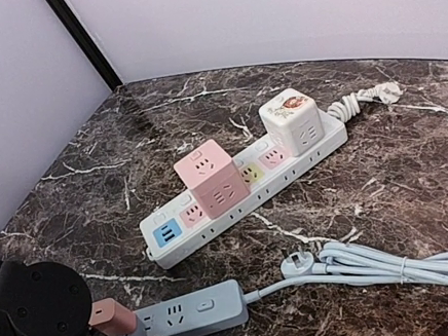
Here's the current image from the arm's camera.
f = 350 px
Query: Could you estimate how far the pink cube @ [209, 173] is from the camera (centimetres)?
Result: 38.6 centimetres.
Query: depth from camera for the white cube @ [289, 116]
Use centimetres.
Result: 38.4 centimetres.
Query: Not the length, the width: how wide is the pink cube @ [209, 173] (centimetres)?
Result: 5.8 centimetres.
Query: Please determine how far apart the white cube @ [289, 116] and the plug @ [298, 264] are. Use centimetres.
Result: 16.7 centimetres.
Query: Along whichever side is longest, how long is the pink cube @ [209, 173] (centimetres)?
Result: 8.2 centimetres.
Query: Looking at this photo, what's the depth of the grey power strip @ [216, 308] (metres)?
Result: 0.347 metres.
